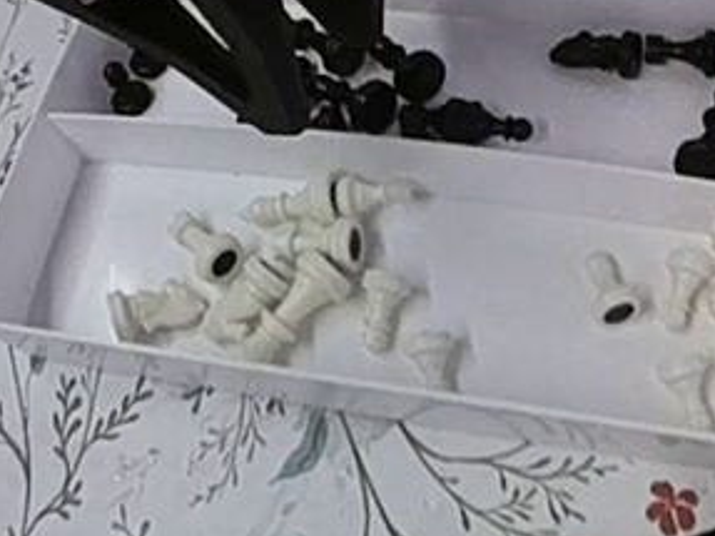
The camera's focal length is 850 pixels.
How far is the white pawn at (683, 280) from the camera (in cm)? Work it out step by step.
True span ≈ 2.7 cm
Opposite edges: (663, 324), (698, 250)
Span in the image = sqrt((698 - 663)^2 + (324 - 250)^2) = 82 px
Depth = focal length * true span / span in the image = 850 * 2.7 / 82 = 28.0 cm
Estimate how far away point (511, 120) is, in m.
0.283
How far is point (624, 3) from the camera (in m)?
0.285
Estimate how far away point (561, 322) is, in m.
0.268
